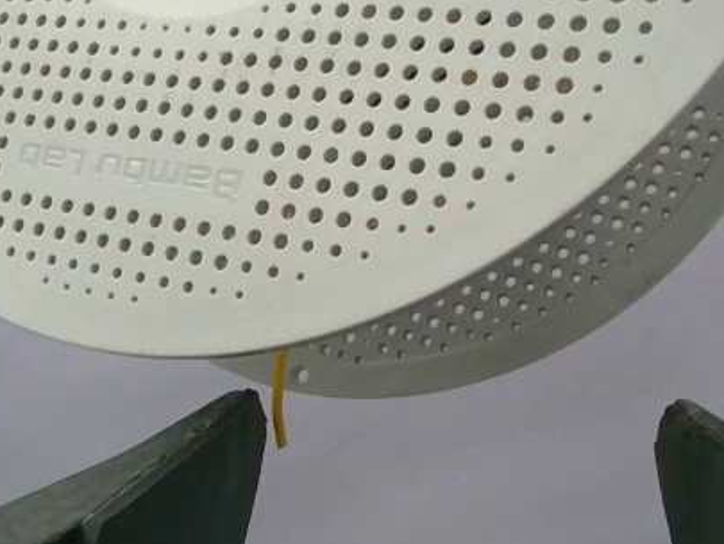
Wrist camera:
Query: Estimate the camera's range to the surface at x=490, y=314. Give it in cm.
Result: 16.6 cm.
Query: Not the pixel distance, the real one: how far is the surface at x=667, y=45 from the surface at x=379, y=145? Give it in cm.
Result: 4.1 cm.
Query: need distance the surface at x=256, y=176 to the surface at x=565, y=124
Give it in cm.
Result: 4.6 cm.
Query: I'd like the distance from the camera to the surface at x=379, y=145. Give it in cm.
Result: 11.0 cm.
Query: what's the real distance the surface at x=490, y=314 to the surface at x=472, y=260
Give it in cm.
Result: 6.6 cm.
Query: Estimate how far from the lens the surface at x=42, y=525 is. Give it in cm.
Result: 8.9 cm.
